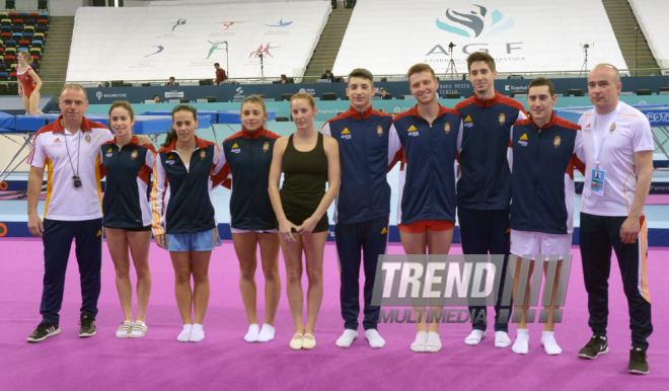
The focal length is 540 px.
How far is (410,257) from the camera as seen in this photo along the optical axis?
11.0 ft

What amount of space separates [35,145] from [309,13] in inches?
847

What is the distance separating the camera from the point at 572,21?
67.7 ft

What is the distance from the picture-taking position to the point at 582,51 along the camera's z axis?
18766mm

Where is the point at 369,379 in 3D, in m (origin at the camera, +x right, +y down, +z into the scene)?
(0.19, 0.97, 2.87)

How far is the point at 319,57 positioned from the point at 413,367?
19.9 m

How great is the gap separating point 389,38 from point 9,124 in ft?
53.5

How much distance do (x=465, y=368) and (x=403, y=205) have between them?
981 millimetres

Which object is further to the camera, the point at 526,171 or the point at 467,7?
the point at 467,7

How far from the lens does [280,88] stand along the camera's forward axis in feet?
50.4

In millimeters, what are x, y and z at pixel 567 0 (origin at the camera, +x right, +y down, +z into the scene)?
(9373, -7862, 21859)

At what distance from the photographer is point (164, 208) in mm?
3443

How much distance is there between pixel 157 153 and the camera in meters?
3.45

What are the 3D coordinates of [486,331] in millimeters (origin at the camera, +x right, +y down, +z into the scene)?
(985, 886, 3525)

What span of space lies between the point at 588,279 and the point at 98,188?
3143 millimetres

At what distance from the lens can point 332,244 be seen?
5965 mm

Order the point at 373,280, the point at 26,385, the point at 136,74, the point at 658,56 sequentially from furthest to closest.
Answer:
the point at 136,74, the point at 658,56, the point at 373,280, the point at 26,385

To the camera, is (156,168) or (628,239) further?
(156,168)

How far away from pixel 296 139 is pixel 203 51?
20.3 m

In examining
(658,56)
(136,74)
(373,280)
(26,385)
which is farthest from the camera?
(136,74)

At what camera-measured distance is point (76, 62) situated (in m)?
21.9

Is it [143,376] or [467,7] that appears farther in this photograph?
[467,7]

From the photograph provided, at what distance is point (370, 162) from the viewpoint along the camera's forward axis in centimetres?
326
